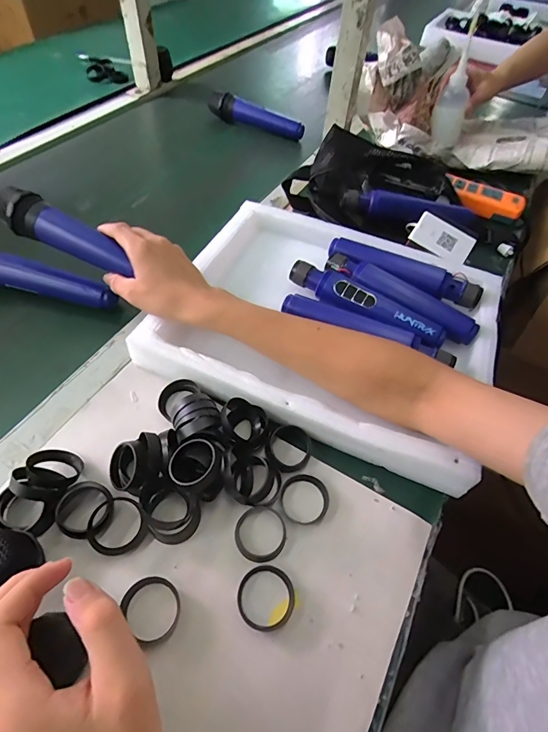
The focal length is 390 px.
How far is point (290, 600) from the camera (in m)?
0.302
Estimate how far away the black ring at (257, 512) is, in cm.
33.1
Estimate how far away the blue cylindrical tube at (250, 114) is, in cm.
76.7
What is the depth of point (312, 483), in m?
0.346
